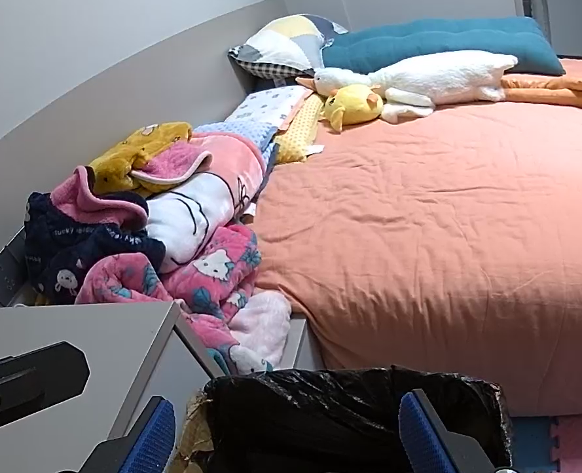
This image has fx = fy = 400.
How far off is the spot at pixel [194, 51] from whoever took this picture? 137.0 cm
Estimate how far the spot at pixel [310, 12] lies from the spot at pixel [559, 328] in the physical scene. 250.4 cm
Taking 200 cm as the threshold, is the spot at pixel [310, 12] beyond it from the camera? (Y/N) Y
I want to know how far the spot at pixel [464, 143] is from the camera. 105.2 cm
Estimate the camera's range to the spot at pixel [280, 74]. 165.9 cm
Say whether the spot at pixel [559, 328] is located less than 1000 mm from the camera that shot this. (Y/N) Y
